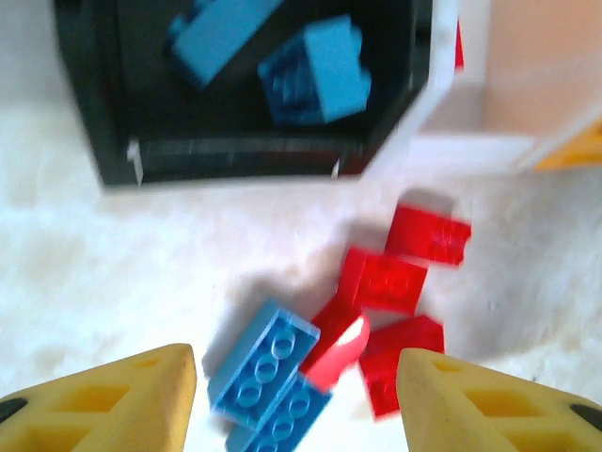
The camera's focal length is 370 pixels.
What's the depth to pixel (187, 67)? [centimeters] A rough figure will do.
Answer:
15
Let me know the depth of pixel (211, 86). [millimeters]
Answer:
184
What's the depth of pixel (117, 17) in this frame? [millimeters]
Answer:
159
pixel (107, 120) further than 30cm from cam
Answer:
no
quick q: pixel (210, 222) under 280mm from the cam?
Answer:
yes
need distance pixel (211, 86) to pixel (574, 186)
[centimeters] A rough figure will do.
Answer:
29
